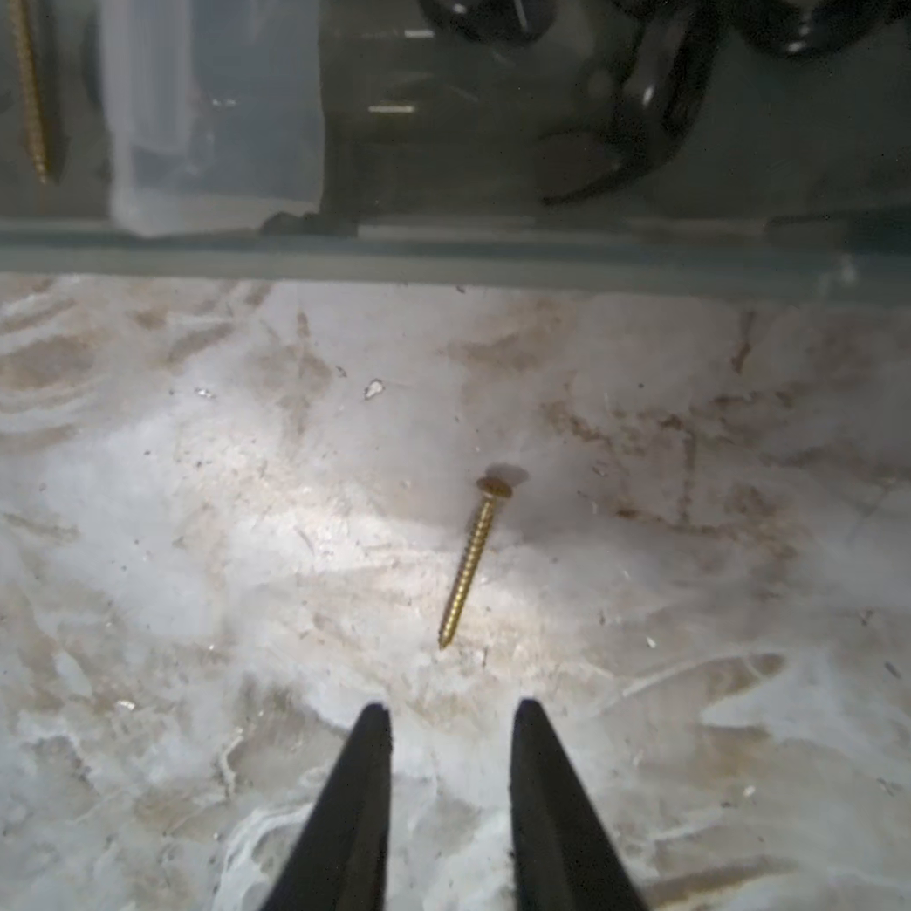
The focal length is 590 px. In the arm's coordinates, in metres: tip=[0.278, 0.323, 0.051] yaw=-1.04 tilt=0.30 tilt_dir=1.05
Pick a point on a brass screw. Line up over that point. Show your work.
Brass screw: at (490, 484)
Spot straight below the gripper: (470, 613)
Offset right in the image ≈ 0.004 m
Offset up in the image ≈ 0.028 m
Image right, in the arm's axes = (cos(yaw), sin(yaw)) = (cos(-1.04), sin(-1.04)) = (0.506, -0.862)
Image up, in the arm's axes = (-sin(yaw), cos(yaw)) = (0.862, 0.506)
Move = offset right * image right + offset up * image up = 0.004 * (0.506, -0.862) + 0.028 * (0.862, 0.506) = (0.026, 0.011) m
Target = tip + move = (0.278, 0.323) + (0.026, 0.011) = (0.304, 0.334) m
Length of the move = sqrt(0.026^2 + 0.011^2) = 0.028 m
Lined up before moving (within 0.02 m)? 0.028 >= 0.02, so no
